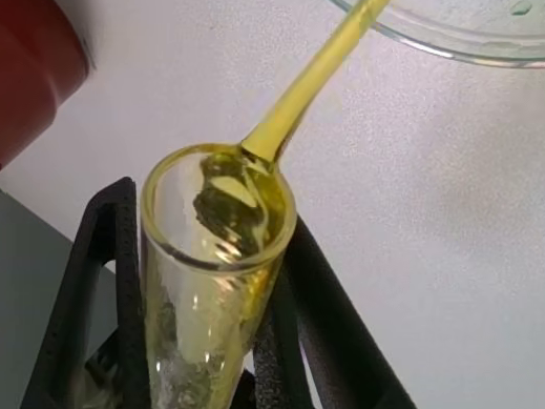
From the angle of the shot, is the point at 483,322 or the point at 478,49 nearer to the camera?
the point at 478,49

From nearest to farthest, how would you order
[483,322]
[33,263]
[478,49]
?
[478,49], [483,322], [33,263]

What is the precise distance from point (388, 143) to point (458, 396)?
0.144 meters

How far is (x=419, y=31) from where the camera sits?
0.432 ft

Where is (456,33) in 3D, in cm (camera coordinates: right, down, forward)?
(3.1, -3.0, 12.9)

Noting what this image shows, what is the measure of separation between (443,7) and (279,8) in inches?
3.38

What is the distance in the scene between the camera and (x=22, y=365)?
2.645ft

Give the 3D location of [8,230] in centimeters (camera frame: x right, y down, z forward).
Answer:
(-27.0, 2.7, 66.0)

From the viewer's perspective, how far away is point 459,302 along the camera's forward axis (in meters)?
0.262

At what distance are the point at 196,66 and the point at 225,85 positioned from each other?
0.045 feet

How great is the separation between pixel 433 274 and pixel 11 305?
1.927 ft

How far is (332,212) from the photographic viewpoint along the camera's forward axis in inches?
10.73

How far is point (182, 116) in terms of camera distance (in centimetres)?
29.1

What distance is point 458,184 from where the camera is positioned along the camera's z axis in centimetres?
21.8

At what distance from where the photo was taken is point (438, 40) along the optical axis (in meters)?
0.130

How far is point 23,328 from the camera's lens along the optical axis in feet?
2.519

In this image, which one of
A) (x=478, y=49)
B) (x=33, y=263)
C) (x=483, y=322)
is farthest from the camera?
(x=33, y=263)

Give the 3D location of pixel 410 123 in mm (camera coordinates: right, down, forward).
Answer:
(39, -24, 212)

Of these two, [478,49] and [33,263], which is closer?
[478,49]

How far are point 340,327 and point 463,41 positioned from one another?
6.0 centimetres

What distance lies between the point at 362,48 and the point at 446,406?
7.63 inches

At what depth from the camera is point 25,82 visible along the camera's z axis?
0.908 ft
